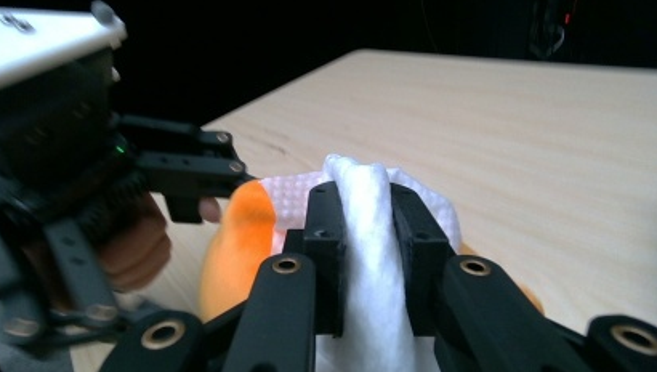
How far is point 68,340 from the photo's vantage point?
0.122m

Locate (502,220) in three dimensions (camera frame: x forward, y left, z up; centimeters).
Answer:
(26.7, -13.3, -2.6)

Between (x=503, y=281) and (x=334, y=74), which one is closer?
(x=503, y=281)

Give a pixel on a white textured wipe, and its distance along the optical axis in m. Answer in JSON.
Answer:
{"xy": [362, 209], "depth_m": 0.090}

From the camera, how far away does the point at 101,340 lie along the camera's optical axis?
12.4 centimetres

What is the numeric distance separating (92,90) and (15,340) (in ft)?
0.291

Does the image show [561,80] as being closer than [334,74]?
Yes

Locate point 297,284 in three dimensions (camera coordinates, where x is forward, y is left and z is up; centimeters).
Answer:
(6.2, 0.6, -1.8)

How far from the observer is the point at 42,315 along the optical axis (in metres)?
0.118

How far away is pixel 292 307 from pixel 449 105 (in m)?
0.429

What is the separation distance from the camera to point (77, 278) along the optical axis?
0.125 metres

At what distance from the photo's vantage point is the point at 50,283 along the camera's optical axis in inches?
5.64

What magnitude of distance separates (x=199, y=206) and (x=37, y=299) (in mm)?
80

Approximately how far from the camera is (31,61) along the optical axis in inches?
4.22

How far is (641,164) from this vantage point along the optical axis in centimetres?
28.4

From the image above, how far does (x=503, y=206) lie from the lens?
0.279m

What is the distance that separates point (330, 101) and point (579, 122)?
1.019ft

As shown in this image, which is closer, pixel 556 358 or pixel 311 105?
pixel 556 358
